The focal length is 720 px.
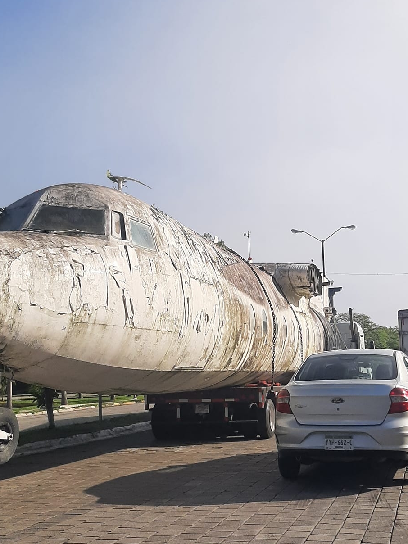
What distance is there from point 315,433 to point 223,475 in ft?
5.90

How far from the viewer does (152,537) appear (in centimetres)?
594

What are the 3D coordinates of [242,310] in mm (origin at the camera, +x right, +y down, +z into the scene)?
(710, 707, 13306)

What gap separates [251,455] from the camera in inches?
456

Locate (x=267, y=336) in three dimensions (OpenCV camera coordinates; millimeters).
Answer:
(1311, 1325, 14812)

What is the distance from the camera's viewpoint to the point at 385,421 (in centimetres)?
796

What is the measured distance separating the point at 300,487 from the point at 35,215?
15.1ft

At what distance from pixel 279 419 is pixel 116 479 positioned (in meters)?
2.34

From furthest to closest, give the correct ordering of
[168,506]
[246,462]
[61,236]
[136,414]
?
[136,414], [246,462], [61,236], [168,506]

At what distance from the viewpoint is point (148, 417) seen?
2098 centimetres

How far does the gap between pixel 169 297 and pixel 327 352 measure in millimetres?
2319

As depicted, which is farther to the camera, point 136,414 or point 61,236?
point 136,414

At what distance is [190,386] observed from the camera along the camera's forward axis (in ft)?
41.3

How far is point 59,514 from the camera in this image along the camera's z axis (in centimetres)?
698

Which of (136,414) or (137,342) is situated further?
(136,414)

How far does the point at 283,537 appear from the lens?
5769mm

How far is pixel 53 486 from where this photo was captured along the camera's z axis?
29.0 ft

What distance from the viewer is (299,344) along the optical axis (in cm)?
1739

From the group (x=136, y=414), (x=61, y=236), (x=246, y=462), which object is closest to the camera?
(x=61, y=236)

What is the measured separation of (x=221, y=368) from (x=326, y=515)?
19.6 feet

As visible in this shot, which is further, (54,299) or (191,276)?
(191,276)

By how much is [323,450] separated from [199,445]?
561 cm

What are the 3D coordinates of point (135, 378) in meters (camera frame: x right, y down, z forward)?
(-0.98, 1.52, 10.23)
